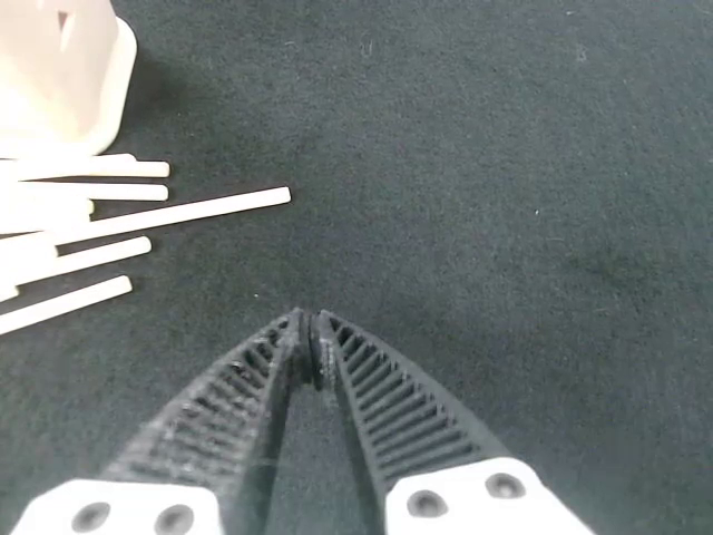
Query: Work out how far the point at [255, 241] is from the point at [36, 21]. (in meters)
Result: 0.092 m.
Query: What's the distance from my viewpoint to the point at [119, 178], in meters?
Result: 0.187 m.
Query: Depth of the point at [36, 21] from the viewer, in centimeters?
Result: 14.5 cm.
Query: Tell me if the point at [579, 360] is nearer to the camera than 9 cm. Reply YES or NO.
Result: NO.
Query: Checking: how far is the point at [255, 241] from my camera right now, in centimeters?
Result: 18.4 cm.
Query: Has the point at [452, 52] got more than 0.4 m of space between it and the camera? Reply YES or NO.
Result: NO.
